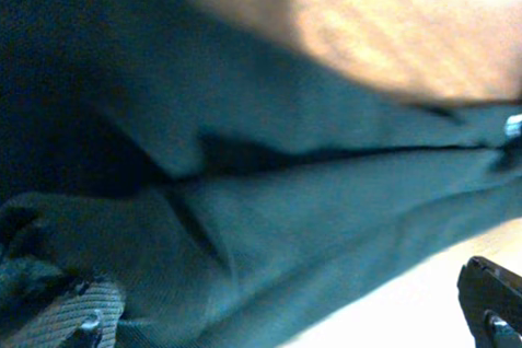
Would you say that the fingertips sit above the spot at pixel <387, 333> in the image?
Yes.

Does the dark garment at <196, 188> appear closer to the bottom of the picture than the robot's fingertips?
No.

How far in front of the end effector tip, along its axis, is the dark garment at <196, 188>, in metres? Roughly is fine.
0.03 m.

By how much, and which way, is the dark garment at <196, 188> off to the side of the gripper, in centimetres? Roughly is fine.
Left: 3 cm.

